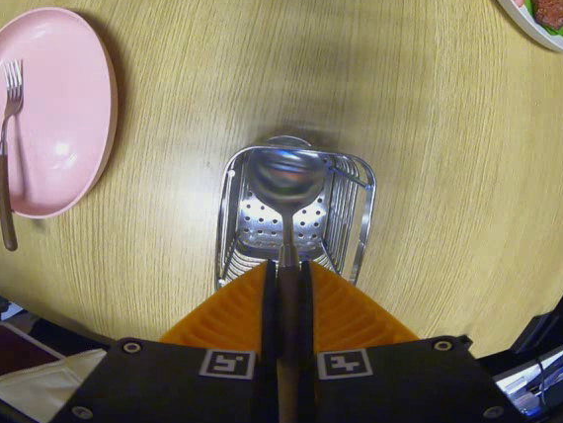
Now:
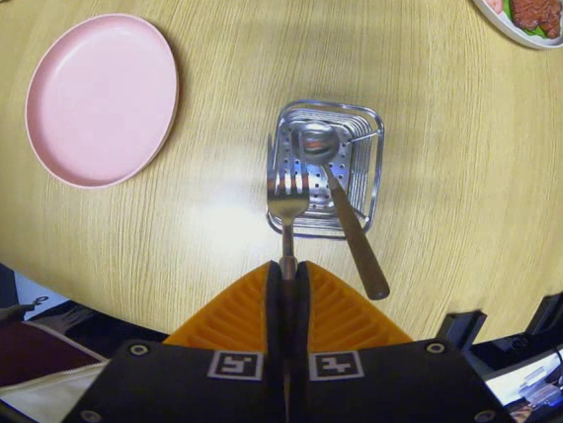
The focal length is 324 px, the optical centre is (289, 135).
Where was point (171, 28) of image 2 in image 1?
[113, 20]
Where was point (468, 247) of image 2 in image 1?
[461, 280]
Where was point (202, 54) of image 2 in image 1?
[149, 52]
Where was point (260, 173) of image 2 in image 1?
[221, 204]
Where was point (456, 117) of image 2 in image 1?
[463, 133]
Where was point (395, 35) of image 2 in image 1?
[394, 28]
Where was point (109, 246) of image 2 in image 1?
[65, 275]
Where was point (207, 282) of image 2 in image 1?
[171, 316]
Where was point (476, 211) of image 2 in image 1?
[474, 241]
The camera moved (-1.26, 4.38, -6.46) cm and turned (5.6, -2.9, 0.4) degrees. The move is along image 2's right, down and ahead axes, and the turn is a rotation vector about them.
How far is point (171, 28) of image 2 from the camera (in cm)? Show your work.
Match in image 1: (113, 20)
Lens distortion: too large to triangulate
Depth ≈ 32.1 cm
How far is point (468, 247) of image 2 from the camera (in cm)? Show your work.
Match in image 1: (461, 280)
Lens distortion: too large to triangulate
Depth ≈ 28.8 cm
